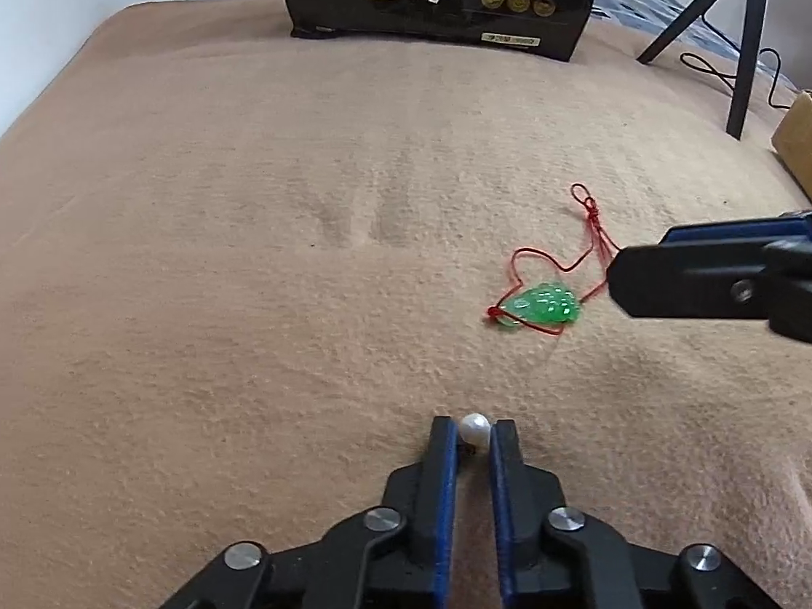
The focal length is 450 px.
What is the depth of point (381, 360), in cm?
13.5
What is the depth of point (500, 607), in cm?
9.8
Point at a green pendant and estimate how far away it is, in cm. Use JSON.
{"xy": [547, 304], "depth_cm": 15.5}
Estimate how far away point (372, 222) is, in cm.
16.9
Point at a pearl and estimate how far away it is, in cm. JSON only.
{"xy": [474, 429], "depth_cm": 12.0}
